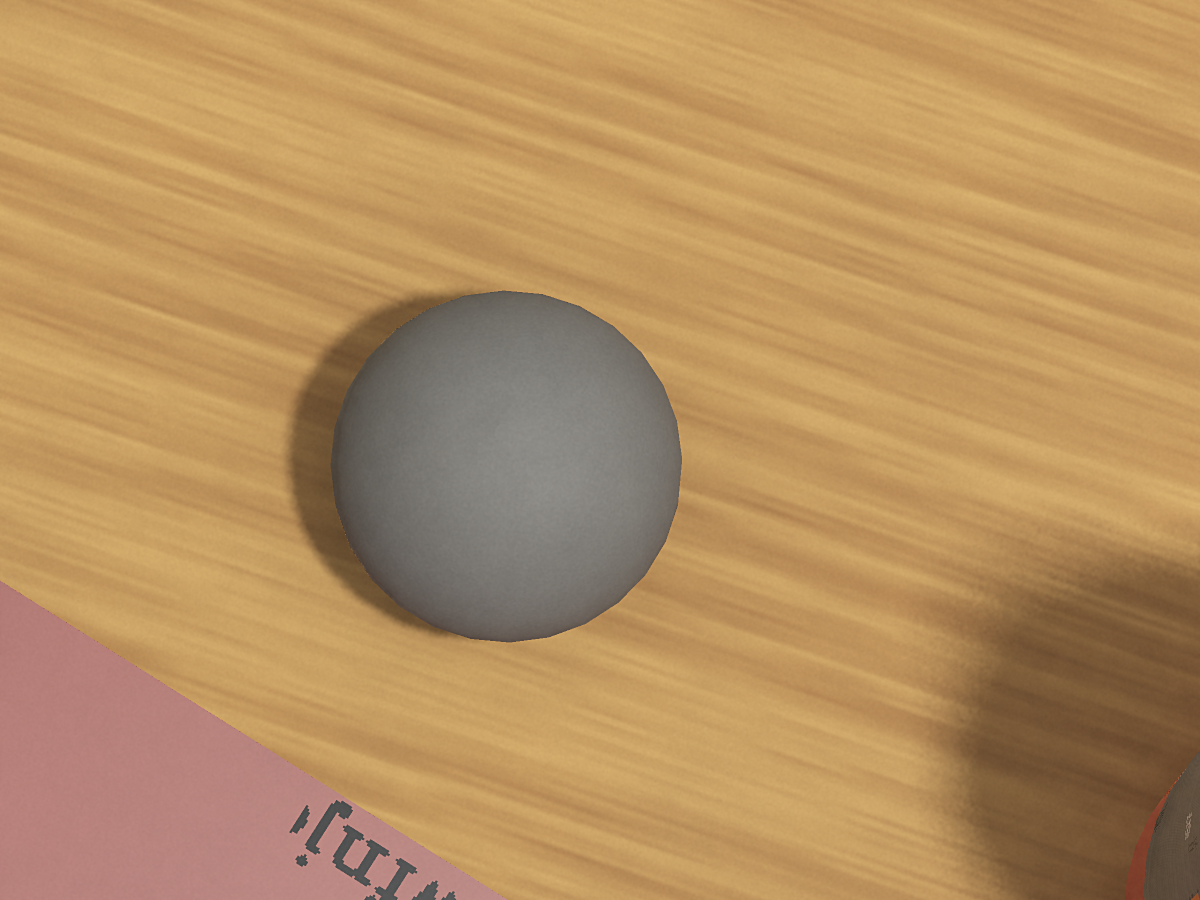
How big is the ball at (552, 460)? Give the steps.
Actual size: about 6.6 cm
Edge pixels: (333, 488), (679, 444)
Size in pixels = sqrt((679 - 333)^2 + (488 - 444)^2) = 349 px
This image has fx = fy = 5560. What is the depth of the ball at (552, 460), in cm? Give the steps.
Distance = focal length * actual size / size in pixels = 5560 * 6.6 / 349 = 105.1 cm
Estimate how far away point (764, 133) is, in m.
1.102
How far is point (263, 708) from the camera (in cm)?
108.0
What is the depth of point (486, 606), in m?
1.035
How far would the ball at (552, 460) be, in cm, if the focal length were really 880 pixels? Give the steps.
Distance = focal length * actual size / size in pixels = 880 * 6.6 / 349 = 16.6 cm
